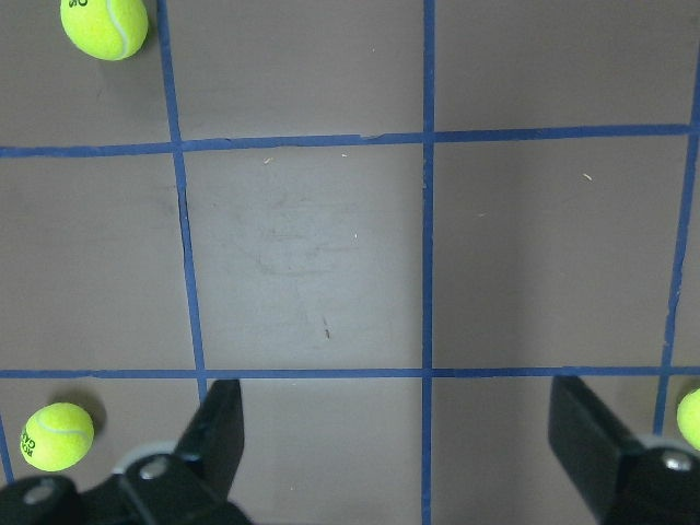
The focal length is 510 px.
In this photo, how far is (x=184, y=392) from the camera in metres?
0.550

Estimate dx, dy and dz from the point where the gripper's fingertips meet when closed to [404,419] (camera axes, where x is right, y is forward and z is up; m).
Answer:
(0.036, 0.385, -0.130)

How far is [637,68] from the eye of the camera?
45.1 centimetres

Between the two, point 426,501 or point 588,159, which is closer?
point 588,159

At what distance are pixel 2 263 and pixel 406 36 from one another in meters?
0.462

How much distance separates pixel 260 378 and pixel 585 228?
1.182 feet

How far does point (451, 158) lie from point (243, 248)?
0.220 m

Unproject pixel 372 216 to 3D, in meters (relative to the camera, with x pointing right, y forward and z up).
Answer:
(0.013, 0.495, 0.043)

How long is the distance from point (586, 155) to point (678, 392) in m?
0.264

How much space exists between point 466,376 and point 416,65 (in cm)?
31.0

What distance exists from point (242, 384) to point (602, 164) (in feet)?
1.375

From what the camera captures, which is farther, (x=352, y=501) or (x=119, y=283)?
(x=352, y=501)

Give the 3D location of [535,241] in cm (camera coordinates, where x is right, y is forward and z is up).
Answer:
(16.9, 49.2, 1.9)

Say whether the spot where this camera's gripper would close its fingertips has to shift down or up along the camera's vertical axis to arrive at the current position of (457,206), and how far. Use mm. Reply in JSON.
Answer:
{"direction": "up", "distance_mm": 90}

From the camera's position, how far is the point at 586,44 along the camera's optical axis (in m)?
0.449

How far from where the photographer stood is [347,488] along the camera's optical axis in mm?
568

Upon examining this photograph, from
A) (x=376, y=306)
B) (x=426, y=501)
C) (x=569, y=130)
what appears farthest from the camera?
(x=426, y=501)

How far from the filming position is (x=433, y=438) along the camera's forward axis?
0.548 metres

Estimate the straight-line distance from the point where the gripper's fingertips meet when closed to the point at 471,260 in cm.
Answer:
35.7

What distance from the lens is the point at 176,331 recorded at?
534 millimetres

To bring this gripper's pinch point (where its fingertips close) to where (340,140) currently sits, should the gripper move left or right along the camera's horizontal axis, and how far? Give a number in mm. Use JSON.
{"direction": "left", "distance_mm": 29}

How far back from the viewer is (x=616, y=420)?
0.118m

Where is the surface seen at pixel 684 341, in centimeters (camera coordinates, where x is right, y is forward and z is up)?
(32.4, 50.8, -8.1)

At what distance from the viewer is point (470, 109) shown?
1.531 feet

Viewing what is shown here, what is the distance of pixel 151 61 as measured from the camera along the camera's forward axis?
47.1 cm

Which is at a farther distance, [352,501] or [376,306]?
[352,501]

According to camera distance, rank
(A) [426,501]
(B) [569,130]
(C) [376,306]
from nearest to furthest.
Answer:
(B) [569,130]
(C) [376,306]
(A) [426,501]
